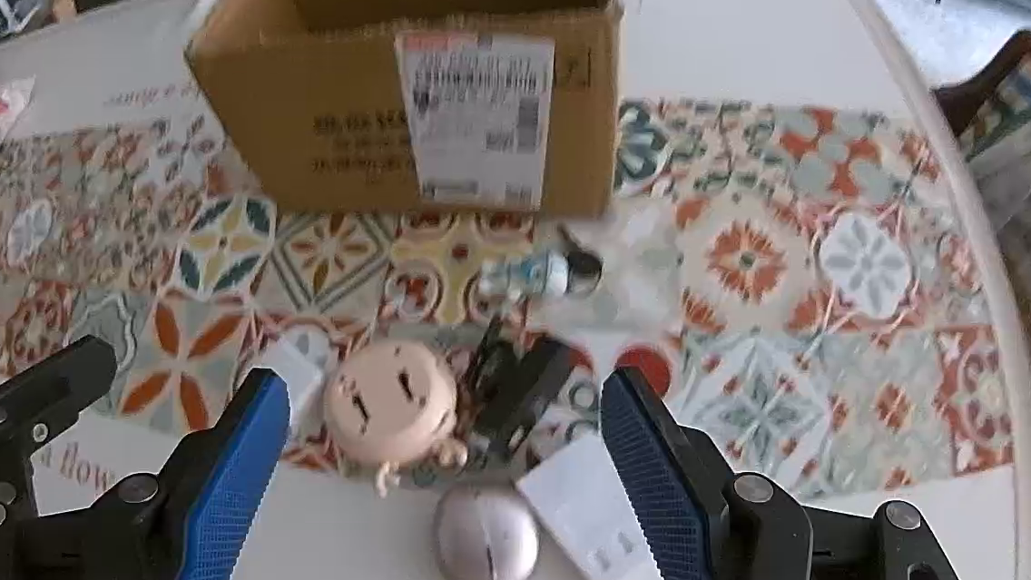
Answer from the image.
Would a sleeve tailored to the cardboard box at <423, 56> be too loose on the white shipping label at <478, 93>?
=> yes
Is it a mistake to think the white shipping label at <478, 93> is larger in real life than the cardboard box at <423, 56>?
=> yes
